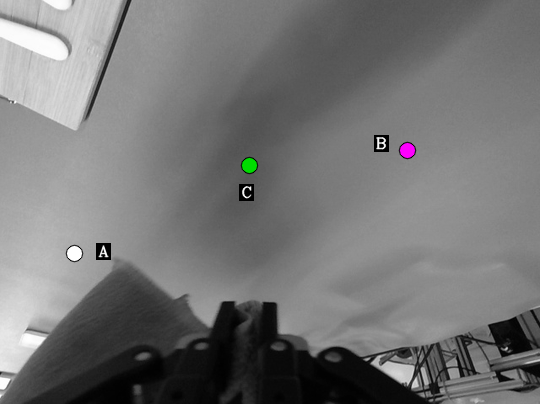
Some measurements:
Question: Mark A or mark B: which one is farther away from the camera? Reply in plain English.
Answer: Looks like mark A.

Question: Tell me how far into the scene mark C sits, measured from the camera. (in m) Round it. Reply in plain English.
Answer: The depth is 0.41 m.

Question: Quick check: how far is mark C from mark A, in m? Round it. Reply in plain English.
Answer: I get 0.38 m.

